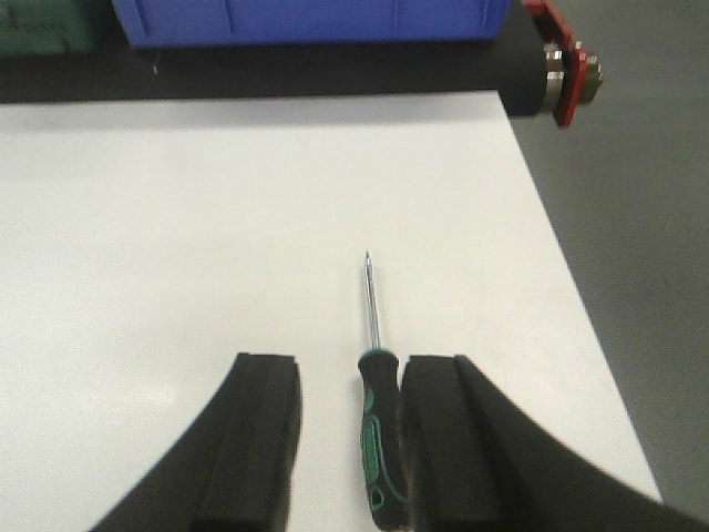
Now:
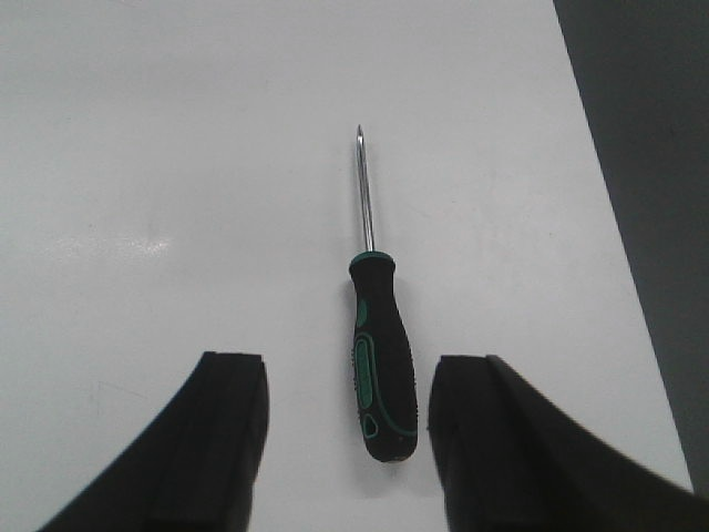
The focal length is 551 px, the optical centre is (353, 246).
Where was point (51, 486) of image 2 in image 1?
out of view
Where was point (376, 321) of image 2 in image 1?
[381, 405]
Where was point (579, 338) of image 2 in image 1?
[569, 430]
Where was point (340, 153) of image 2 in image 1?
[350, 274]
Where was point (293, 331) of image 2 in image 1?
[307, 425]
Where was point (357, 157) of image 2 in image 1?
[364, 277]
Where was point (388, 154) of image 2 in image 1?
[391, 275]
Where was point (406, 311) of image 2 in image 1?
hidden
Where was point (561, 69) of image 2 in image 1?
[535, 207]
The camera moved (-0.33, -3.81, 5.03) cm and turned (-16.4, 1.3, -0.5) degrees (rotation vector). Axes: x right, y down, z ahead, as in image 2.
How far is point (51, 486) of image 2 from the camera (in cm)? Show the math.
In image 1: out of view, so can't triangulate
Depth by eye ≈ 27.3 cm
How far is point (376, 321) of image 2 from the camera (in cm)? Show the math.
In image 1: (381, 405)
Lens distortion: small
With the camera's turn undone = (381, 405) rotated by (16.4, -1.3, 0.5) degrees = (367, 243)
Parallax in y = 243 - 321 = -78 px
Pixels from centre = 243 - 246 = -3 px
Depth = (focal length · move down - pixels from centre · move ahead) / parallax = (551 · (-3.81) - (-3) · 5.03) / (-78) = (-2099.31 - (-15.09)) / (-78) = -2084.22 / (-78) = 26.7 cm
